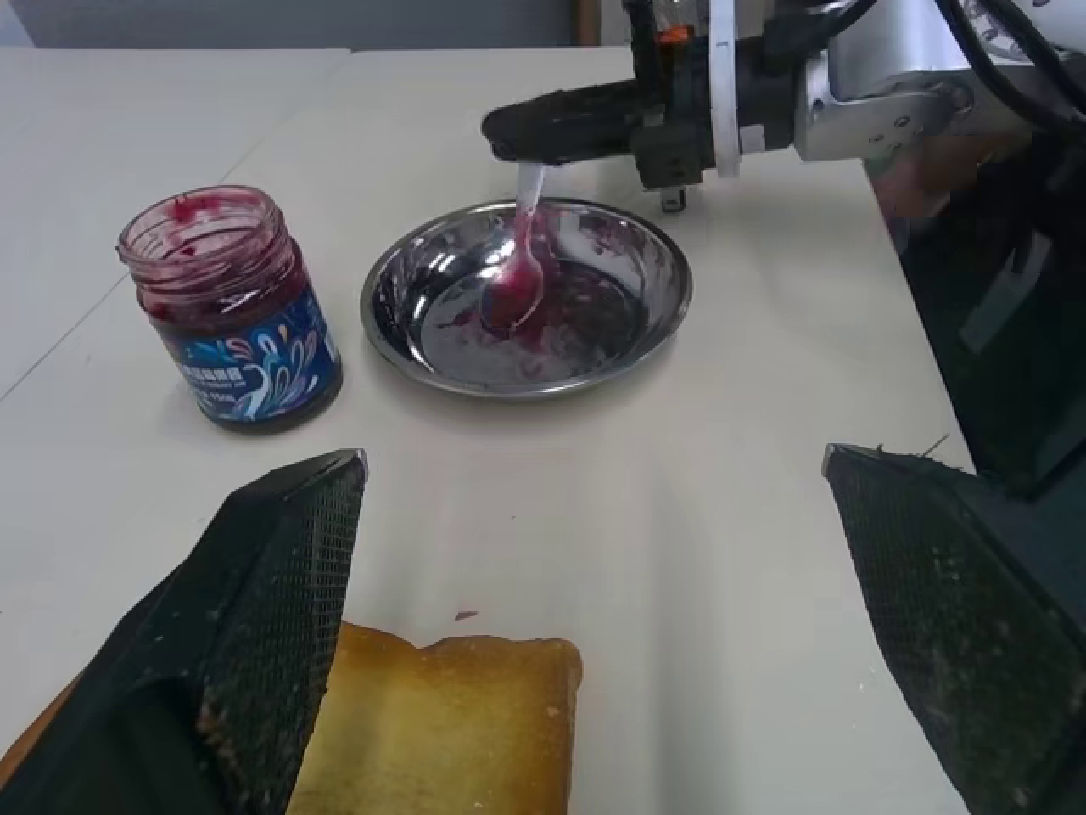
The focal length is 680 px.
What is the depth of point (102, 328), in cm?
31.9
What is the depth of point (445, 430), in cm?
26.0
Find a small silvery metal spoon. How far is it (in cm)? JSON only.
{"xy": [515, 281], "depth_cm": 31.4}
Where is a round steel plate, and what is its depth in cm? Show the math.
Pixel: (654, 270)
Opposite edges: (362, 298), (689, 298)
Size in the image = 689 − 362 = 327 px
Actual size ≈ 13.6 cm
Distance from the camera = focal length × actual size ÷ size in the image = 680 × 13.6 ÷ 327 = 28.3 cm
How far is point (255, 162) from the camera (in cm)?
43.9
